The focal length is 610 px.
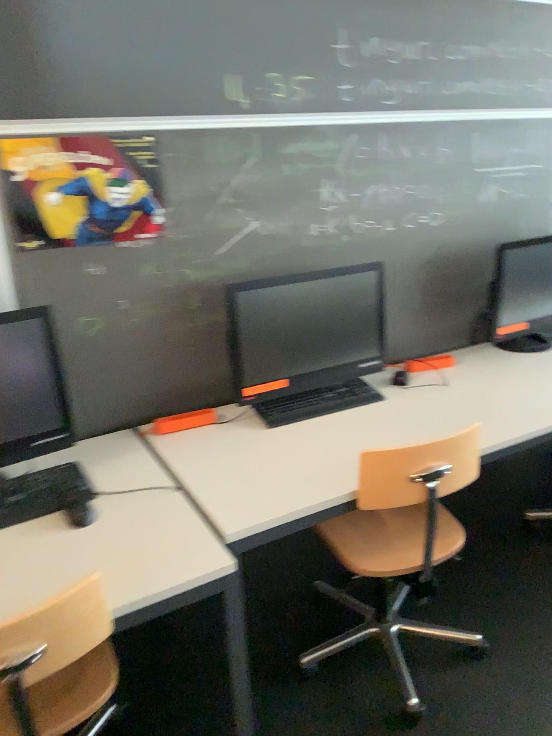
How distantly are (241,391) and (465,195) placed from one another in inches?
48.5

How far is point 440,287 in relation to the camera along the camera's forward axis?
8.20ft

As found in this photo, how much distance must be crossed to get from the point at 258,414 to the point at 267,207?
688 mm

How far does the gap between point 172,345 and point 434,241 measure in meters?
1.13

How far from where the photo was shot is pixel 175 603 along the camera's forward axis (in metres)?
1.30

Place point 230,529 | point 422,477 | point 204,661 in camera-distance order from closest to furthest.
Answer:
point 230,529, point 422,477, point 204,661

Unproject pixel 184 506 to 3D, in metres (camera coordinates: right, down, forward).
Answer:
(-0.23, 0.37, 1.53)

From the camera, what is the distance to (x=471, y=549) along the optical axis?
8.09 feet

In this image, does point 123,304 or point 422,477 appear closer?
point 422,477

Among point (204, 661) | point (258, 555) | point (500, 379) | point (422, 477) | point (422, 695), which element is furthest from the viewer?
point (258, 555)

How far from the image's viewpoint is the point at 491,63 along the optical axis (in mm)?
2463

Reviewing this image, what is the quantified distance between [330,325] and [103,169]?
33.4 inches

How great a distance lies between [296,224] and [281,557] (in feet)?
4.28

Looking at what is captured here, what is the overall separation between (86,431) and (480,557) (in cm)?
159

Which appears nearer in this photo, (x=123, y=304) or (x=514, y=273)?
(x=123, y=304)

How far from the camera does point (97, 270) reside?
1.83m

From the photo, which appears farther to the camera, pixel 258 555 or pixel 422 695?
pixel 258 555

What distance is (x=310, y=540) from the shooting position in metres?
2.51

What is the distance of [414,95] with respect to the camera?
2318 millimetres

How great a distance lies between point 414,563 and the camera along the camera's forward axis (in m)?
1.69

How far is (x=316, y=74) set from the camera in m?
2.11

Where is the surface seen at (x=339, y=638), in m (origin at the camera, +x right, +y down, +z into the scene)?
(0.21, 0.91, 1.99)

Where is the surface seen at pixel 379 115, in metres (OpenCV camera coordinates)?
(0.38, -0.89, 2.23)
